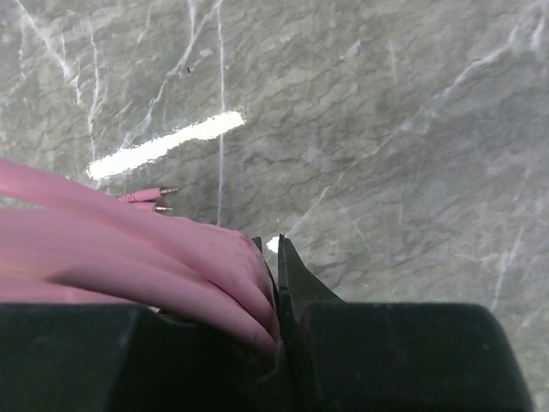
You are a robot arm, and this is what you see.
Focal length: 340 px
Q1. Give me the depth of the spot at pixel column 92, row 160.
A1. 10.7 inches

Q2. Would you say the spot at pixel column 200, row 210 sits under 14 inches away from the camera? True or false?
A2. true

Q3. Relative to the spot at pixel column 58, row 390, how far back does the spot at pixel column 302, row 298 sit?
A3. 2.1 inches

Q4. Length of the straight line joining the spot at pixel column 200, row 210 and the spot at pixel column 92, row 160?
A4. 3.8 inches

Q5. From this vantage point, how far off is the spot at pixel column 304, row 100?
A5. 9.7 inches

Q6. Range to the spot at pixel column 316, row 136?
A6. 9.9 inches

